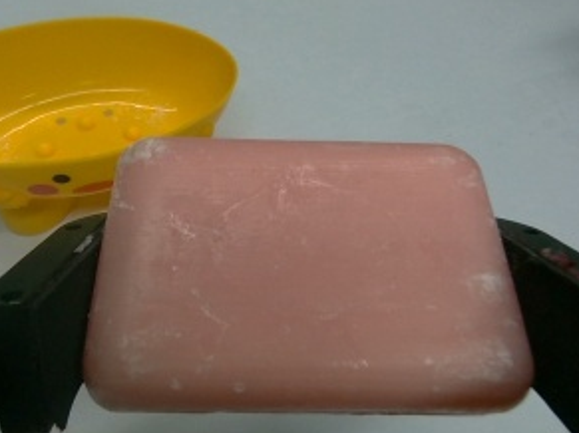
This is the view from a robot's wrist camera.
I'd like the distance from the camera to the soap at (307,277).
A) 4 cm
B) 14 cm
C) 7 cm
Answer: C
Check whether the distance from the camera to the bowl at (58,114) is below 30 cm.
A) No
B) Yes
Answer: B
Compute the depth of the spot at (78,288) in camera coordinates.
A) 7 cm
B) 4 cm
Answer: A
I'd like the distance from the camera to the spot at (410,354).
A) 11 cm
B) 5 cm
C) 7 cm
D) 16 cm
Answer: C
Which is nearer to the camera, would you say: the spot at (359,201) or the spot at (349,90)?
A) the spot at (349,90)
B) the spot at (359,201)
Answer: B
